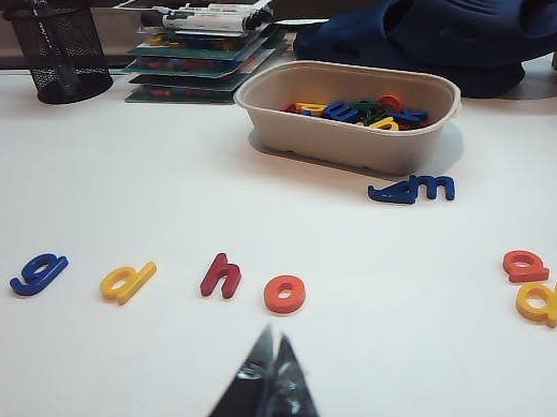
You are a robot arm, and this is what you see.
Prompt: What is the real-world size of the tray at pixel (345,133) at its longest? Answer in cm.
Response: 16.5 centimetres

Prompt: How far back from the lens is the tray at pixel (345,133)? Answer in cm.
Response: 37.2 centimetres

